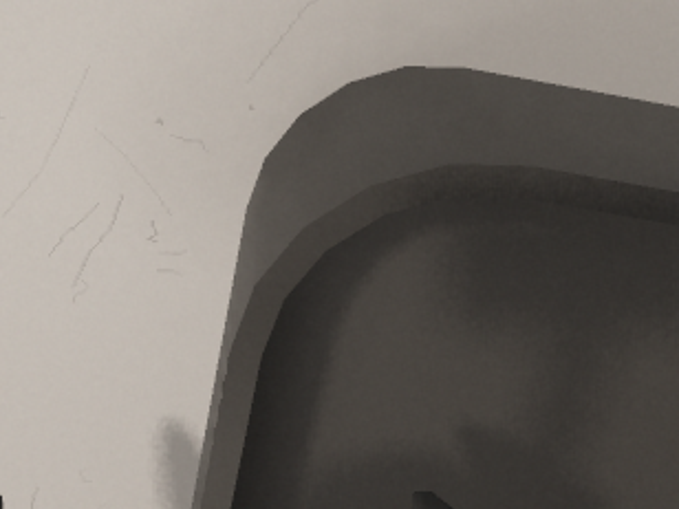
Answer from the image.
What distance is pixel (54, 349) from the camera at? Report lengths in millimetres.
267 mm
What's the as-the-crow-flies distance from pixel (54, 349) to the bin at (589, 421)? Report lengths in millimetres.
147 mm
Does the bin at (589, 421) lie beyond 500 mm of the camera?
no
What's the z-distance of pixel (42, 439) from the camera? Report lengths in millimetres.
278 mm
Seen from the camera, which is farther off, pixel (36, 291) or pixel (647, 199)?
pixel (36, 291)
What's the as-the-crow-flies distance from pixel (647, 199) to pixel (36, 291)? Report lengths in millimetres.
157 mm
